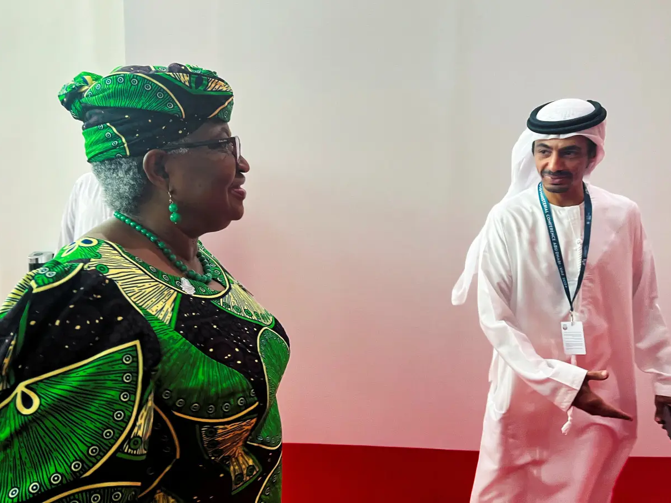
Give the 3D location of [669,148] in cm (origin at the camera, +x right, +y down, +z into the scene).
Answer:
(168, -52, 257)

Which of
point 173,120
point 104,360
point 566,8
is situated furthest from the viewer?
point 566,8

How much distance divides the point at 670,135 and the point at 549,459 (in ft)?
5.80

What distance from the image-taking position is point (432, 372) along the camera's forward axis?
2741 mm

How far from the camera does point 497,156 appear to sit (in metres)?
2.64

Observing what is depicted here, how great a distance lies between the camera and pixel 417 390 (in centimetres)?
275

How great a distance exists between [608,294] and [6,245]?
260 cm

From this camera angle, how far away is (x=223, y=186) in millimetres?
1099

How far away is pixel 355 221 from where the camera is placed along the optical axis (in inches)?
107

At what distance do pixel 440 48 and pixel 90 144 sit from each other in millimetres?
2079

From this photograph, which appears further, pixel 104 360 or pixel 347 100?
pixel 347 100

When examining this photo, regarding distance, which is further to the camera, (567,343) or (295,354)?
(295,354)

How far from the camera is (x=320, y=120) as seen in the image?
8.85ft

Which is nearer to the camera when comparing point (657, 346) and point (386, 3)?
point (657, 346)

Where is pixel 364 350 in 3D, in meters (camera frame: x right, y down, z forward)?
(0.15, 0.54, 2.76)

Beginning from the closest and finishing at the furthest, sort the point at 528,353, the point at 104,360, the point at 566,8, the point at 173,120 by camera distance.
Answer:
the point at 104,360
the point at 173,120
the point at 528,353
the point at 566,8

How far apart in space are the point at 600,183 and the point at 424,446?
166 centimetres

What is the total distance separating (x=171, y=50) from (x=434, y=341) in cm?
208

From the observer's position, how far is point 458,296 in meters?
2.17

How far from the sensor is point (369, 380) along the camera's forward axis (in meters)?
2.77

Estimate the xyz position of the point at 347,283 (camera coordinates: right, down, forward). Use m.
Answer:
(0.07, 0.18, 2.75)

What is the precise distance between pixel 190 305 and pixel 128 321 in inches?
6.3

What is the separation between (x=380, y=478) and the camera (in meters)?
2.73
